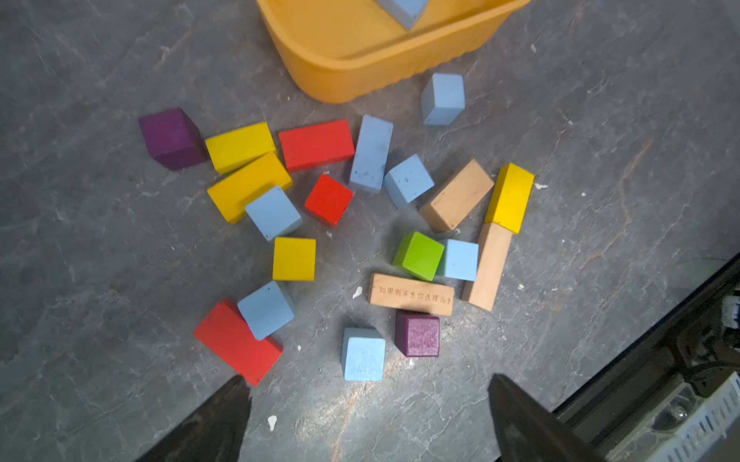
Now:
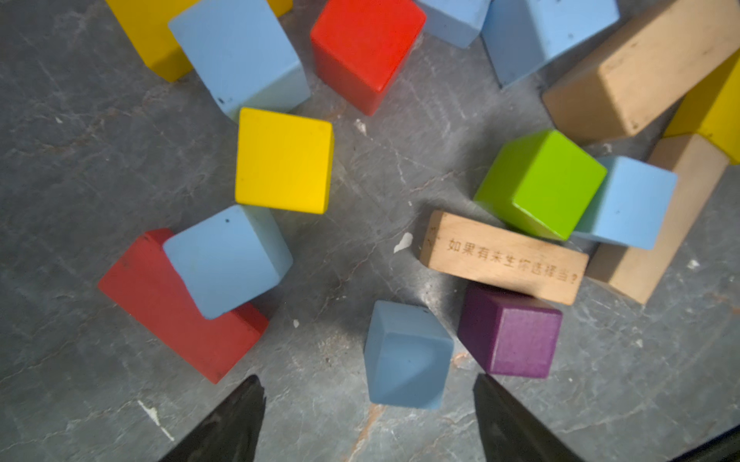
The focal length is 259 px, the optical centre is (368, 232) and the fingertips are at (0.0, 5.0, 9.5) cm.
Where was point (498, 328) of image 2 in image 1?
[408, 331]
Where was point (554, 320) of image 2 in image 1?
[436, 323]
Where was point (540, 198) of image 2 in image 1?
[415, 262]
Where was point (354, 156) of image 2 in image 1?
[326, 249]
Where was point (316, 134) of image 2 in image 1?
[309, 245]
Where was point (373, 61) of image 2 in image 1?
[332, 212]
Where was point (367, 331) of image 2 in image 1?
[341, 347]
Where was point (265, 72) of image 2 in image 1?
[286, 222]
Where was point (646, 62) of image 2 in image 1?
[450, 200]
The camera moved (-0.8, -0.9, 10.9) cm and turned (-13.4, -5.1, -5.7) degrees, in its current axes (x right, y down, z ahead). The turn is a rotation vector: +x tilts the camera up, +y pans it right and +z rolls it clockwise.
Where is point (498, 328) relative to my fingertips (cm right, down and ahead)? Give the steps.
Match in image 1: (408, 331)
Lens distortion: small
Corrected for the turn = (408, 331) rotated by (13.4, 5.1, 5.7) degrees = (422, 272)
Disparity in x = 422 − 498 = -76 px
Pixels from centre = 422 − 368 = 54 px
Depth = (focal length × move right − pixels from centre × move ahead) / disparity = (259 × (-0.8) − 54 × 10.9) / (-76) = (-207.2 − 588.6) / (-76) = -795.8 / (-76) = 10.5 cm
Right of the camera ≈ 5.3 cm
Down from the camera ≈ 3.7 cm
From the fingertips = (right, down, depth) − fingertips = (5.3, 3.7, 10.5) − (0.0, 5.0, 9.5) = (5.3, -1.3, 1.0) cm
If I closed now, would that point be between the fingertips? no
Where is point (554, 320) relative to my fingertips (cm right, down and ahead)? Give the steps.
Match in image 1: (436, 323)
Lens distortion: small
Corrected for the turn = (436, 323) rotated by (13.4, 5.1, 5.7) degrees = (451, 268)
Disparity in x = 451 − 554 = -103 px
Pixels from centre = 451 − 368 = 83 px
Depth = (focal length × move right − pixels from centre × move ahead) / disparity = (259 × (-0.8) − 83 × 10.9) / (-103) = (-207.2 − 904.7) / (-103) = -1111.9 / (-103) = 10.8 cm
Right of the camera ≈ 7.8 cm
Down from the camera ≈ 3.5 cm
From the fingertips = (right, down, depth) − fingertips = (7.8, 3.5, 10.8) − (0.0, 5.0, 9.5) = (7.8, -1.5, 1.3) cm
If I closed now, would that point be between the fingertips? no
